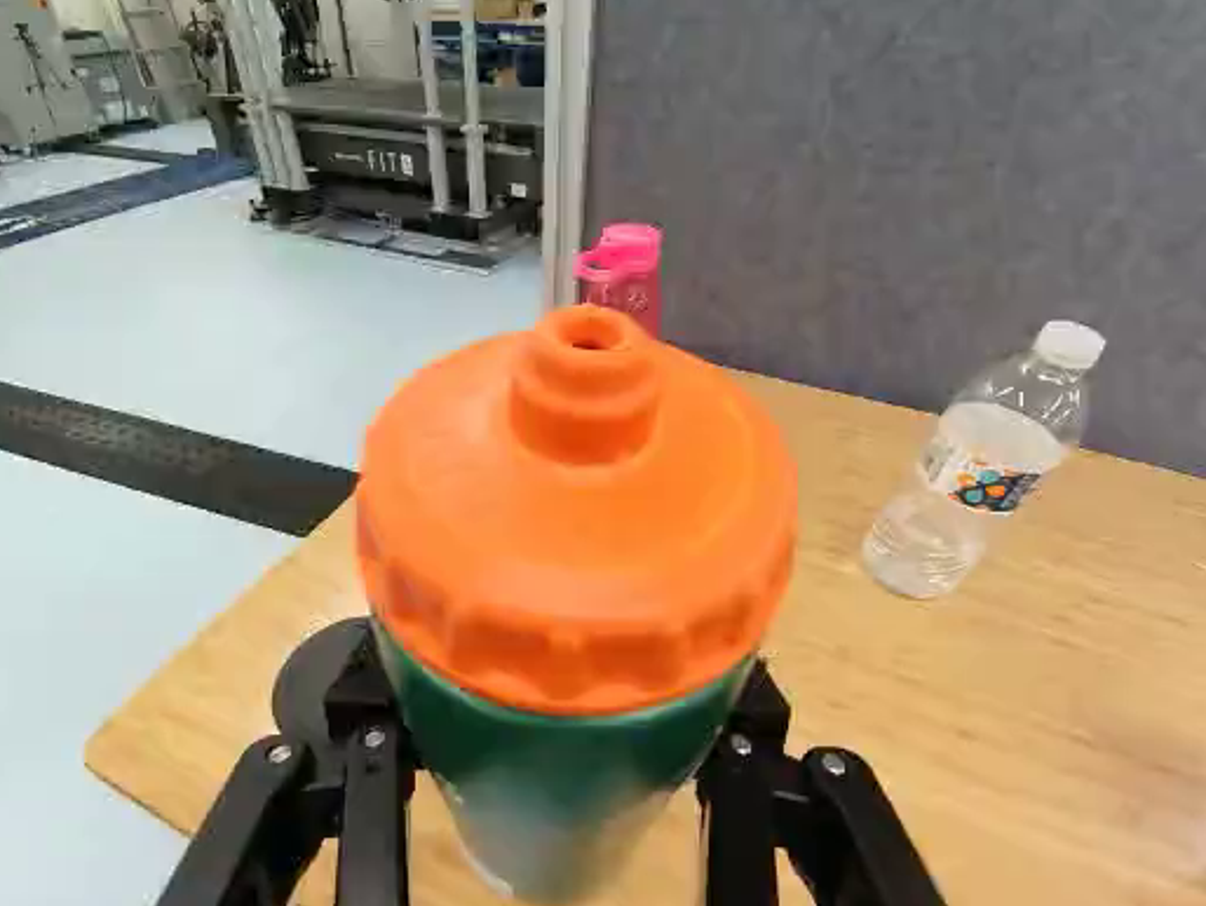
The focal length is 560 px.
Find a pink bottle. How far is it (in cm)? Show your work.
Position in the image: (615, 271)
Edge pixels: (578, 279), (658, 279)
Size in the image = 658 − 578 = 80 px
Physical size ≈ 6.9 cm
Distance from the camera = focal length × physical size / size in the image = 560 × 6.9 / 80 = 48.3 cm
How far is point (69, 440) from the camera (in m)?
1.670
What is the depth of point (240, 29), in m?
2.367
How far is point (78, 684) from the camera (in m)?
1.090
